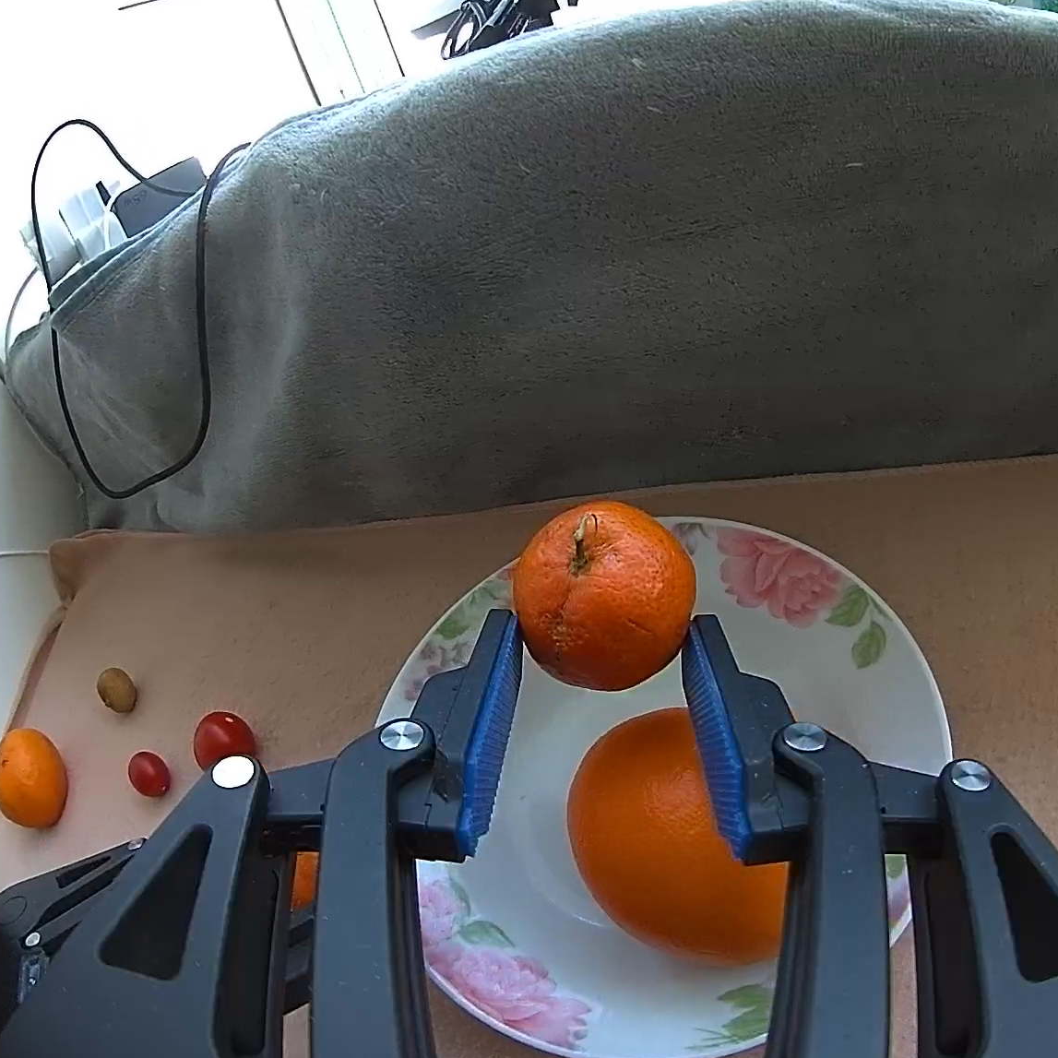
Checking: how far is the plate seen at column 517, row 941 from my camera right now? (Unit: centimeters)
12.6 centimeters
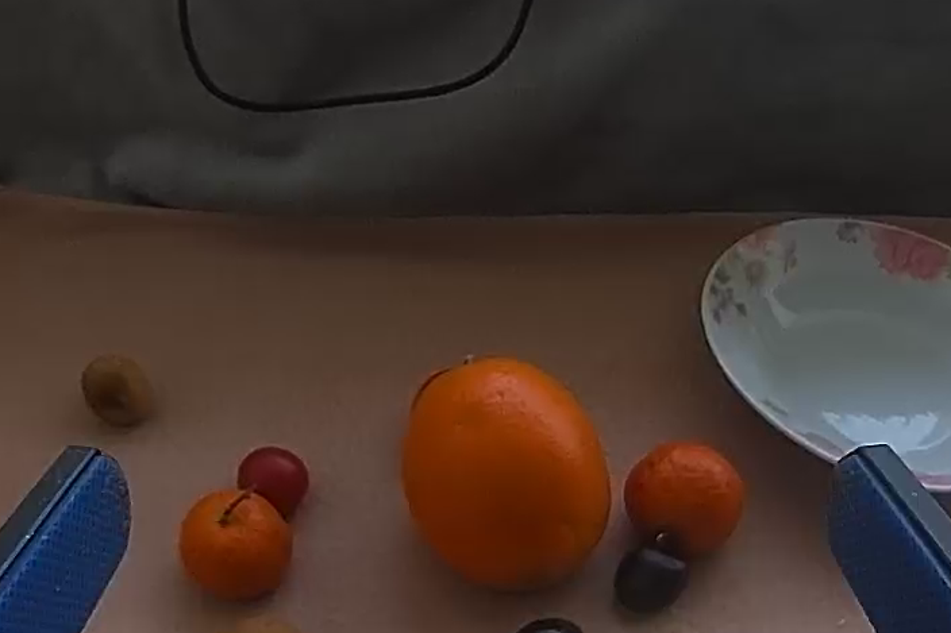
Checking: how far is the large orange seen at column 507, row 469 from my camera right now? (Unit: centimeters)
23.8 centimeters
